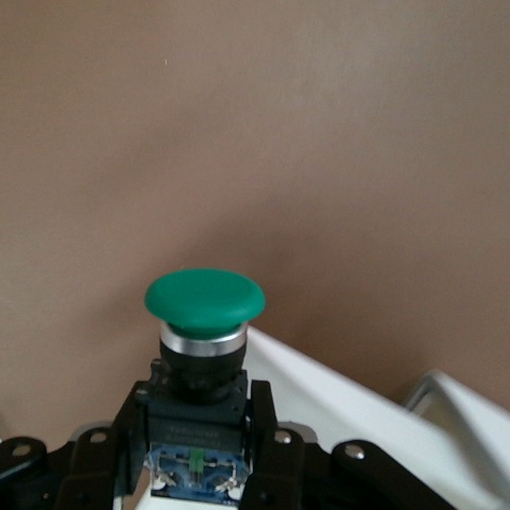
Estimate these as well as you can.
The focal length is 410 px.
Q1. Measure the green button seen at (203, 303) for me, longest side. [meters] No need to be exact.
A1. close to 0.04 m

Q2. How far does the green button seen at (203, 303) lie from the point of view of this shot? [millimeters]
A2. Estimated at 125 mm.

